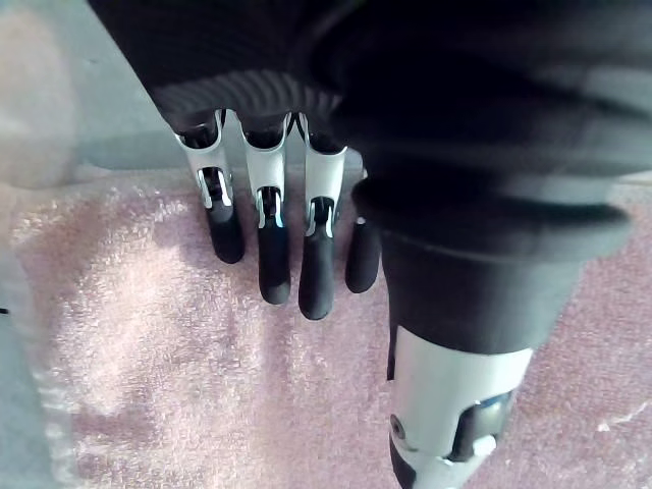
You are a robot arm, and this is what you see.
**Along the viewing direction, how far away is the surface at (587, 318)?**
approximately 6.0 in

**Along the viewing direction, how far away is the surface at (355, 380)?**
approximately 6.3 in

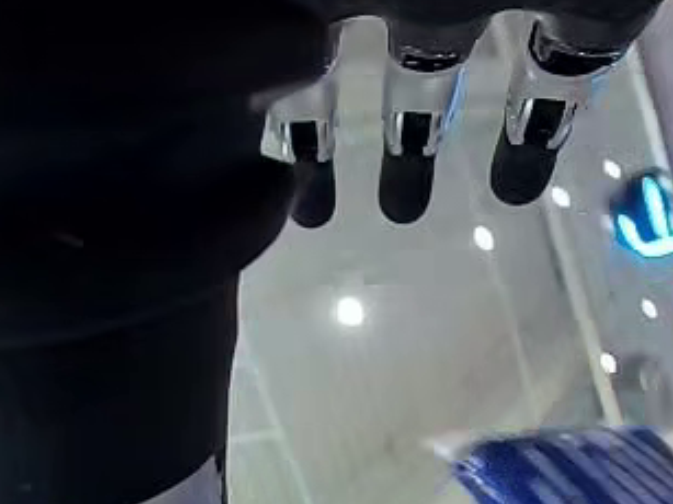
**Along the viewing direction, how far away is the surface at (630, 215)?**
approximately 15.6 in

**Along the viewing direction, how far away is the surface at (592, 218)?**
approximately 16.1 in

